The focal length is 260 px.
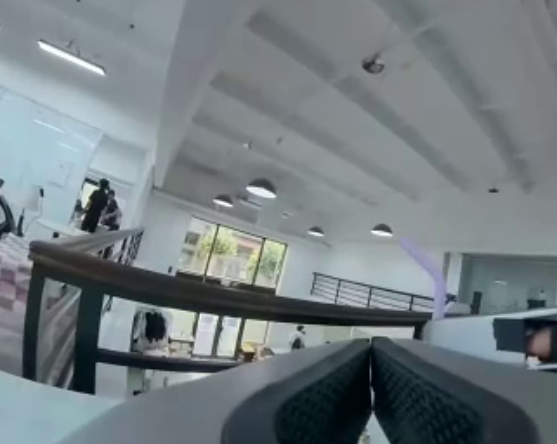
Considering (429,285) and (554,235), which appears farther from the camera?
(429,285)

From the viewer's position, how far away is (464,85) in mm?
2314

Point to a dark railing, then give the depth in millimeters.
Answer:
(167,292), 746 millimeters

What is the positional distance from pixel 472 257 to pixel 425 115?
3.662 metres

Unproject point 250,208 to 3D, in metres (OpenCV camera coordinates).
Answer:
(-0.764, -0.354, 7.407)

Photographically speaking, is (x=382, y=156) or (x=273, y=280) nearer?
(x=382, y=156)

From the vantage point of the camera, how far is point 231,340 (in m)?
8.046

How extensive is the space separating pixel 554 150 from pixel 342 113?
11.419ft

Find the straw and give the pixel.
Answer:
(438, 290)

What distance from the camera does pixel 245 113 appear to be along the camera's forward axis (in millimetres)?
4585

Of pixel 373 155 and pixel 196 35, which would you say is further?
pixel 373 155

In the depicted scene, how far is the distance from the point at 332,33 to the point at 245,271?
6.168m

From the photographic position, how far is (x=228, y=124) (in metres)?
5.063

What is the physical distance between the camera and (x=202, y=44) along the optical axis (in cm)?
143.0

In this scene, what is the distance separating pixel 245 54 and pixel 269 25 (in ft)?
2.177

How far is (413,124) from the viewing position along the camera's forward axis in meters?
3.520

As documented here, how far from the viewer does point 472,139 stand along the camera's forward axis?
3.203 metres

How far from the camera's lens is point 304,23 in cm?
253.2

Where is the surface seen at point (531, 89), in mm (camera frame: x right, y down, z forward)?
(2717, -1580, 1805)
